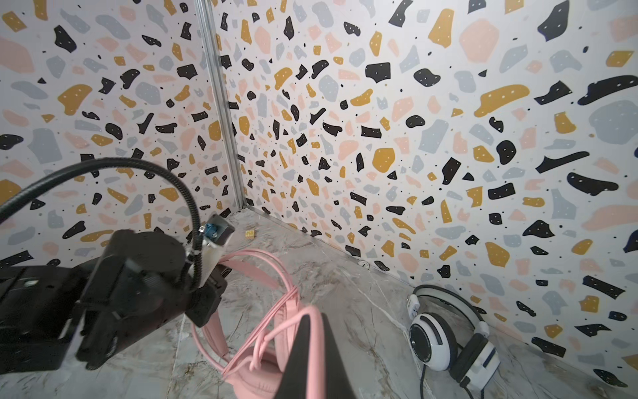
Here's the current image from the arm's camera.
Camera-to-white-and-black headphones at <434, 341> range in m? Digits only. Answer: 0.445
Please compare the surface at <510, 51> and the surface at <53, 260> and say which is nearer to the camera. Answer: surface at <510, 51>
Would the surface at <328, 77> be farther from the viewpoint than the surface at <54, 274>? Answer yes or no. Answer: Yes.
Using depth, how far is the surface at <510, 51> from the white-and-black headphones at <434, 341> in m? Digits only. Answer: 0.507
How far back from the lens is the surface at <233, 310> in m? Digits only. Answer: 0.586
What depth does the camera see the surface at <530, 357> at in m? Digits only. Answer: 0.505
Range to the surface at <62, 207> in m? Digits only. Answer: 0.545
